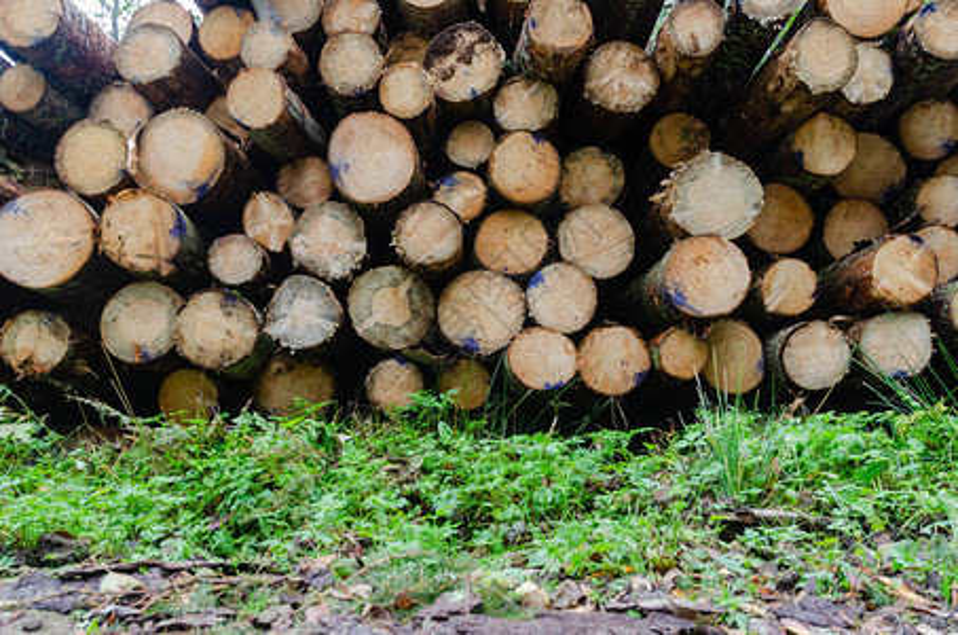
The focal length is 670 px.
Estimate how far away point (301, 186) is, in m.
3.564
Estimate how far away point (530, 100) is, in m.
3.367
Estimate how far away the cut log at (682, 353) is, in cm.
314.6
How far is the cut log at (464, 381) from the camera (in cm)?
340.4
